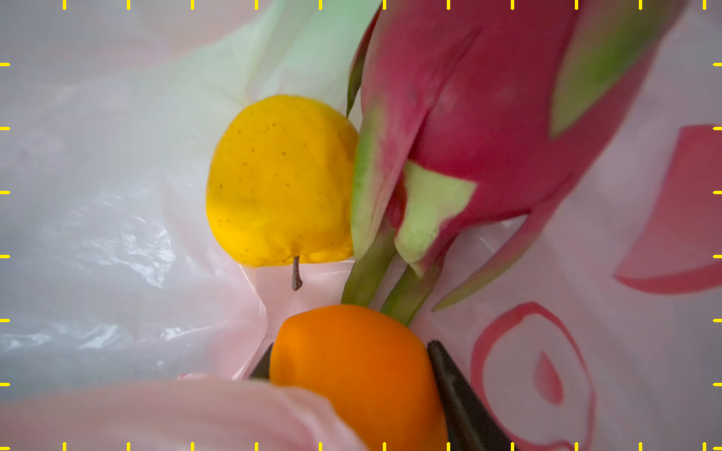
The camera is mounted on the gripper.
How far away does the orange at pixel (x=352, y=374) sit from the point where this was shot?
around 0.070 m

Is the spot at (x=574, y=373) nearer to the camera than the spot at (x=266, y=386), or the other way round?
the spot at (x=266, y=386)

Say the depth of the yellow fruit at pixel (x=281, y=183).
around 0.085 m

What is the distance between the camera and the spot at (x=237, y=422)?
around 0.063 m

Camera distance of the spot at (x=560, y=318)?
around 0.102 m

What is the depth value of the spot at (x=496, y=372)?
around 0.107 m

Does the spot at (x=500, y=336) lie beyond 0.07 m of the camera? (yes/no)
yes

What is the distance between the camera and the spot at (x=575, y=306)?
around 0.100 m

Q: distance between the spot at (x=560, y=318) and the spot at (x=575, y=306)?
around 0.007 m

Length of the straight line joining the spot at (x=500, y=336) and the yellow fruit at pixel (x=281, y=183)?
around 0.109 m

